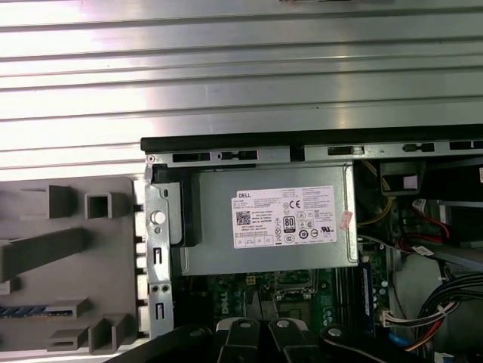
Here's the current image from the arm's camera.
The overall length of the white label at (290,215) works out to 7.7 cm.
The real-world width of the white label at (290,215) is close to 4.2 cm.
